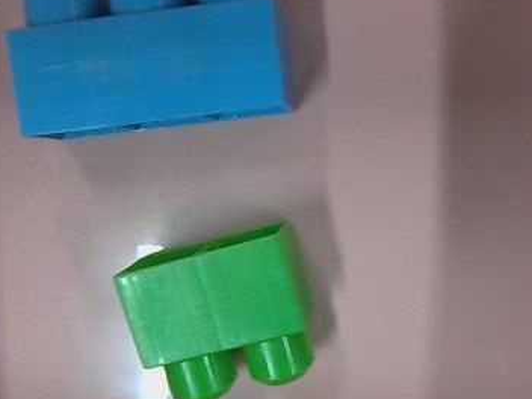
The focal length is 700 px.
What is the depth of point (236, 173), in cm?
28.2
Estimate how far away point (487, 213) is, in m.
0.28
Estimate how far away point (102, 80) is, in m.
0.25
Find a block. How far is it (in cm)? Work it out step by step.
Pixel: (165, 61)
Edges: (10, 64), (278, 27)
Size in the image = √((278 − 10)² + (64 − 27)²) = 271 px
Real size ≈ 9.6 cm
Depth = focal length × real size / size in the image = 700 × 9.6 / 271 = 24.8 cm
